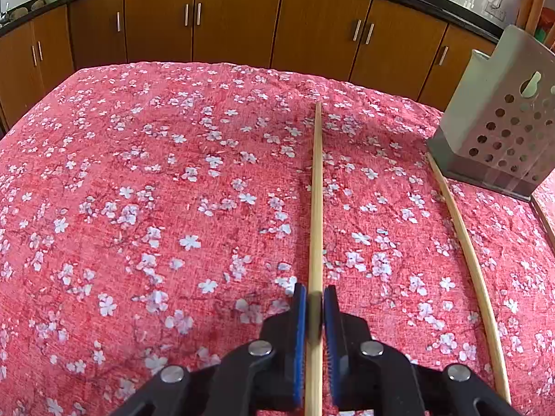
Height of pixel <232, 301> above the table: 0 centimeters
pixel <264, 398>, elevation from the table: 4 centimeters
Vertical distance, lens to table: 12 centimeters
